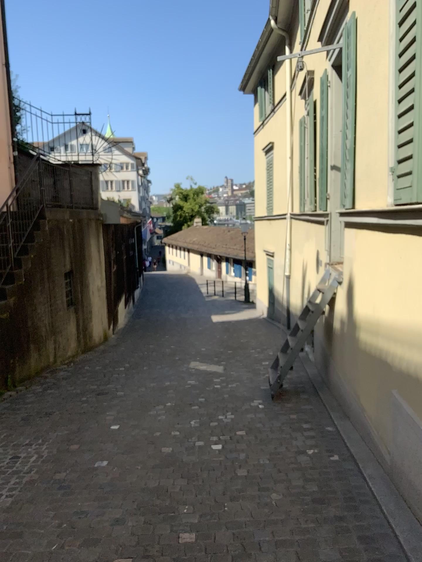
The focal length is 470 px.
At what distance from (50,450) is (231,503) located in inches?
71.2

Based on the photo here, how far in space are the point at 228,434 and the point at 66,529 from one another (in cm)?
173

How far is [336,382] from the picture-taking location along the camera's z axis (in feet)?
15.5

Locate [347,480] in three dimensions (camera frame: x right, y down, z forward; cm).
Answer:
(90, 134, 315)

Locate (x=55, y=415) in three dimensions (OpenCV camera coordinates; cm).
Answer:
(-166, 143, 500)

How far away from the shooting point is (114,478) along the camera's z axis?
3.36 metres

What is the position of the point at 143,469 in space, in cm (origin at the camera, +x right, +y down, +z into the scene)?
(-51, 141, 349)

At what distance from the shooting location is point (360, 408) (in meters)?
3.78

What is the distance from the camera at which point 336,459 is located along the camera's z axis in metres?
3.51

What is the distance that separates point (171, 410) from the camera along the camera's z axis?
4.97 meters

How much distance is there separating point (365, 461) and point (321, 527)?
2.91 feet

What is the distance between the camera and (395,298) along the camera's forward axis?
2877 millimetres

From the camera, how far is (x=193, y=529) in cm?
265

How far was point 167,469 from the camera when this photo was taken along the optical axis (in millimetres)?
3469

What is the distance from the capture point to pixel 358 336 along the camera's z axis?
3920 mm
